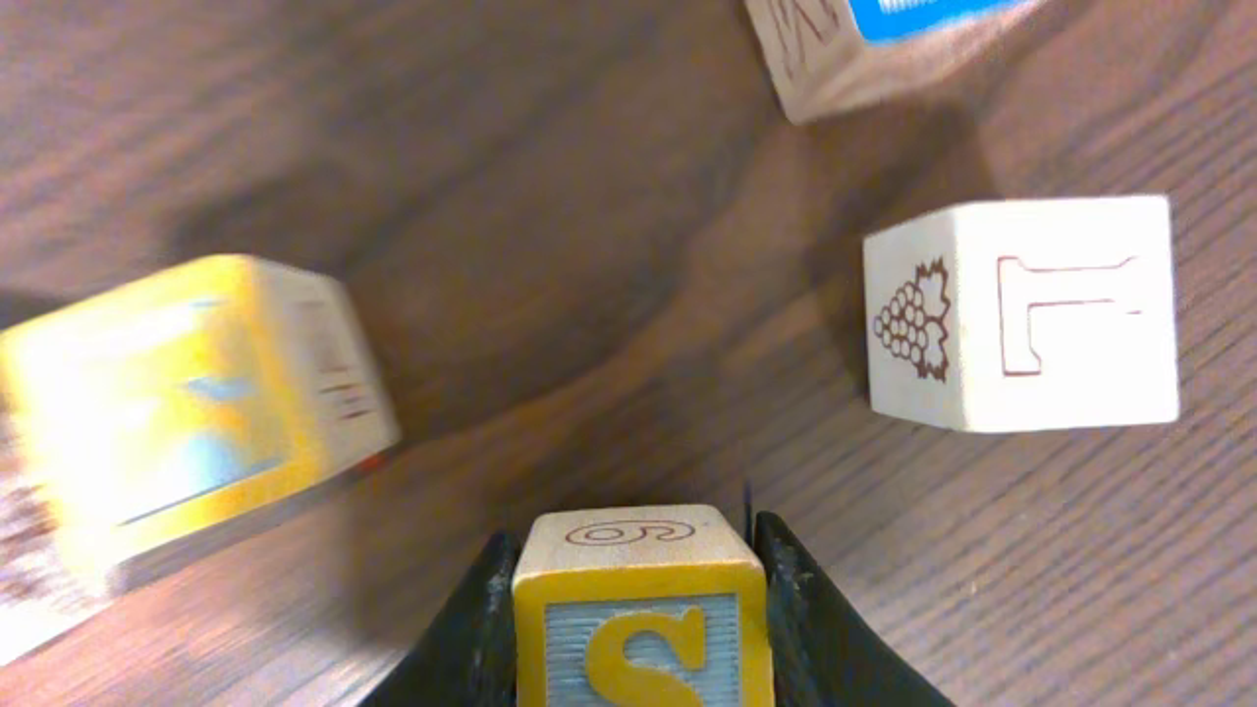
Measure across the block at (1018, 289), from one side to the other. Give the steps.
True size ≈ 3.0 cm
Opposite edges: (1015, 200), (1025, 428)
Size in the image = sqrt((1025 - 1015)^2 + (428 - 200)^2) = 228 px
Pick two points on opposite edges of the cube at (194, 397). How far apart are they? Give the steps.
True size ≈ 3.0 cm
Opposite edges: (149, 278), (239, 514)
Size in the image = sqrt((239 - 149)^2 + (514 - 278)^2) = 253 px
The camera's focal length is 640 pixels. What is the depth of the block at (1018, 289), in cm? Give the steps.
Distance = focal length * true size / size in the image = 640 * 3.0 / 228 = 8.4 cm
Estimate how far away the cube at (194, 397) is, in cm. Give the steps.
Distance = focal length * true size / size in the image = 640 * 3.0 / 253 = 7.6 cm
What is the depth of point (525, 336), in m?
0.11
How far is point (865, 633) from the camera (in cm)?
6.3
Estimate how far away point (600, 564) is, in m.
0.08
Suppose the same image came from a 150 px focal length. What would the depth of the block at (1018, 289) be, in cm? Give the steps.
Distance = focal length * true size / size in the image = 150 * 3.0 / 228 = 2.0 cm
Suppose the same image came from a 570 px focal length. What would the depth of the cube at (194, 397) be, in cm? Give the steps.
Distance = focal length * true size / size in the image = 570 * 3.0 / 253 = 6.8 cm
